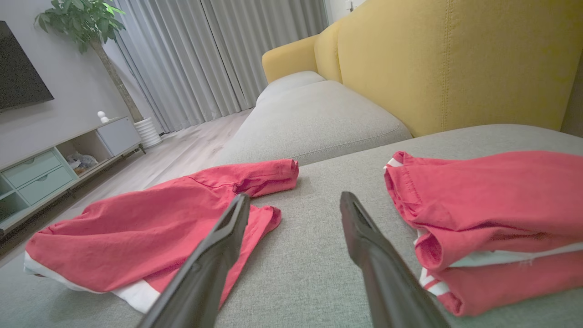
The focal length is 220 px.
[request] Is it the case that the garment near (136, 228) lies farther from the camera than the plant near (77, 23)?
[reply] no
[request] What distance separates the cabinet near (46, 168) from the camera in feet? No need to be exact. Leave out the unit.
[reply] 5
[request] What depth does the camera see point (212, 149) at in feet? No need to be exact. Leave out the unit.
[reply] 7
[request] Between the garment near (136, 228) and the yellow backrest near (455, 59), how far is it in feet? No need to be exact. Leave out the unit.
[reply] 2
